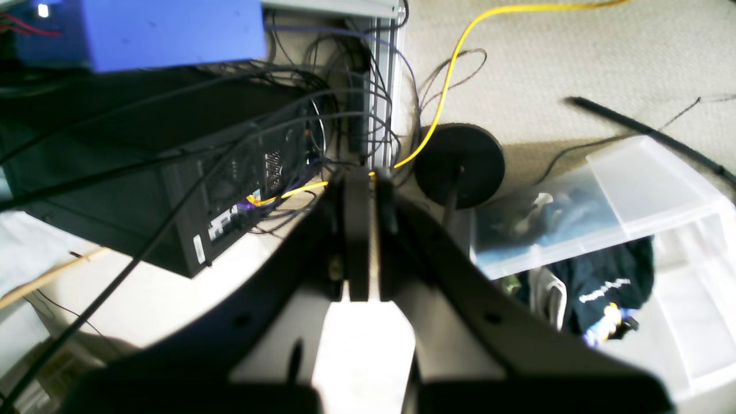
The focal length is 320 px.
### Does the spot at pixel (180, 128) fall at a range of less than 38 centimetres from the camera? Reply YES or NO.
NO.

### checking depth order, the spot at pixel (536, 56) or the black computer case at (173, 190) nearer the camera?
black computer case at (173, 190)

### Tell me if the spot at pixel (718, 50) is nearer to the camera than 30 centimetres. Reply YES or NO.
NO.

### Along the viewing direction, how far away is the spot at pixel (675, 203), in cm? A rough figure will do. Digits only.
45

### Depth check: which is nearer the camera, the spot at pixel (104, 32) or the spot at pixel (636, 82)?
spot at pixel (104, 32)

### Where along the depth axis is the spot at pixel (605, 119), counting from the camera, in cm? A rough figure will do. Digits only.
63

